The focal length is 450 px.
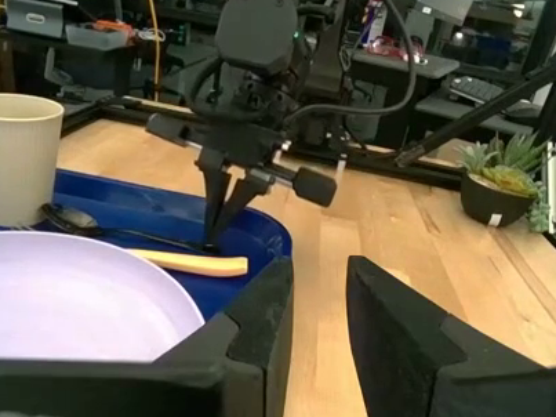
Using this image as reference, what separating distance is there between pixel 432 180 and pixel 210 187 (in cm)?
53.7

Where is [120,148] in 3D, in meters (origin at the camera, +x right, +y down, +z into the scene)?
(-0.241, -0.092, 0.681)

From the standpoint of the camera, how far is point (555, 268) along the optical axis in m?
0.600

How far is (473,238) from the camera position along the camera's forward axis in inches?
25.27

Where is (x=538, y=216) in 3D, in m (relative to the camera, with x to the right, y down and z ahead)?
(0.421, 0.012, 0.718)

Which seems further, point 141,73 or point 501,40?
point 501,40

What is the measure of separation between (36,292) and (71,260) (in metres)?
0.033

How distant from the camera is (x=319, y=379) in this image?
33.7 centimetres

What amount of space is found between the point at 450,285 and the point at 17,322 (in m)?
0.421

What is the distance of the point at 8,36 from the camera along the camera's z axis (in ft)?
6.343

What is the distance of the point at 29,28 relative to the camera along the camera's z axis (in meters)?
1.986

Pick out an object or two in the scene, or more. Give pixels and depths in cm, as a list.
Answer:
- dark spoon (75, 217): 43.2 cm

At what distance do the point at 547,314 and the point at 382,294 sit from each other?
1.639ft

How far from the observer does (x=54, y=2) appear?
1943 millimetres

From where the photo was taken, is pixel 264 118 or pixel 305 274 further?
pixel 305 274

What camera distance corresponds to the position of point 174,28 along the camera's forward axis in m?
3.174

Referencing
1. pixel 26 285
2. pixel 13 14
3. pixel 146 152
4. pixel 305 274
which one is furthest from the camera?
pixel 13 14

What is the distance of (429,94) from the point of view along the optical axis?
62.16 inches
